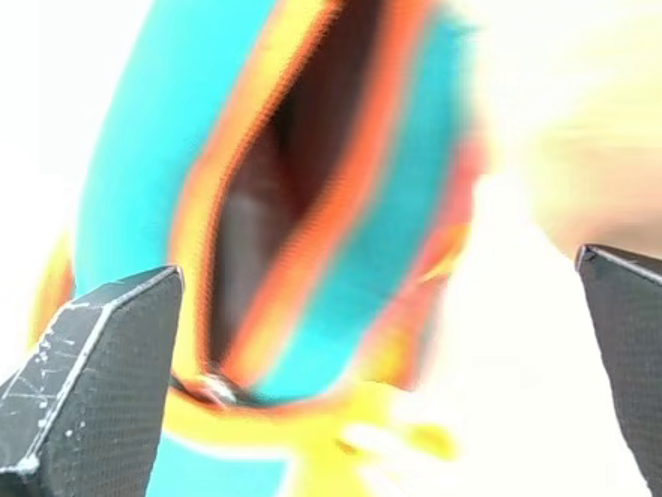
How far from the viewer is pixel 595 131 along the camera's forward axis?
0.09m

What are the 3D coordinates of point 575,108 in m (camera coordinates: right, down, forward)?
(0.037, -0.021, 0.089)

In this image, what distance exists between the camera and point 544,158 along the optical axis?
95 millimetres

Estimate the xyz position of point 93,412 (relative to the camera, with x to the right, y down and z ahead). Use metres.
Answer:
(-0.027, 0.019, 0.067)

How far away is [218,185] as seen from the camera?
0.14m

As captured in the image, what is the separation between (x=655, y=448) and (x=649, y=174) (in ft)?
0.13

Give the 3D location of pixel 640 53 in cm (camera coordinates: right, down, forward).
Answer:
(4.4, -2.8, 8.3)

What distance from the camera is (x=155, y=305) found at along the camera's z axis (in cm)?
8.9

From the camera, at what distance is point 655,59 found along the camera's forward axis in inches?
3.24

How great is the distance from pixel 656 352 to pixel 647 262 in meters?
0.01

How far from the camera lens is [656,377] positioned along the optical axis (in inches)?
3.15

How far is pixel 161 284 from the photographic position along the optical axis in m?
0.09

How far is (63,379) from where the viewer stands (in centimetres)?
6.3

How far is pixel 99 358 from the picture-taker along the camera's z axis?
69mm
